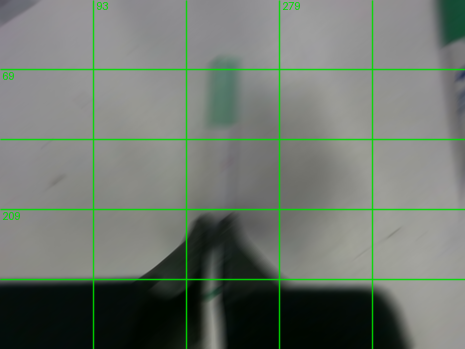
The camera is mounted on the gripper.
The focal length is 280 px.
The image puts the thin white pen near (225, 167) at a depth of 14.3 cm.
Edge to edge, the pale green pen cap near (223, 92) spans 1.3 cm.
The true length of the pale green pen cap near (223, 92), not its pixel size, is 3.2 cm.
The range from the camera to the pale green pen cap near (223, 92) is 13.6 cm.
